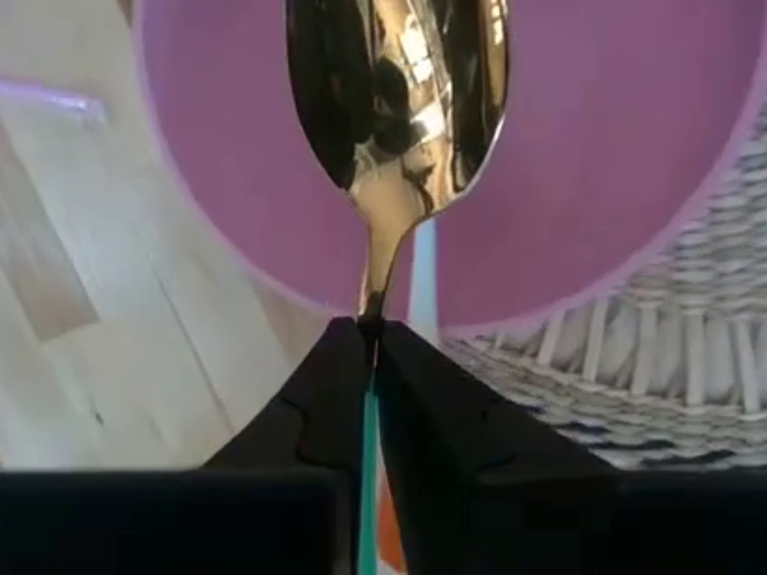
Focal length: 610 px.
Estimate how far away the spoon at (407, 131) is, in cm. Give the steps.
Actual span ≈ 3.2 cm
Endpoints: (303, 131), (498, 131)
Span in the image = 498 - 303 = 195 px
Distance = focal length * actual span / span in the image = 610 * 3.2 / 195 = 10.0 cm
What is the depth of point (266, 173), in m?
0.201
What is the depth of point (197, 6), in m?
0.179
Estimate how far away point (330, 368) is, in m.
0.084
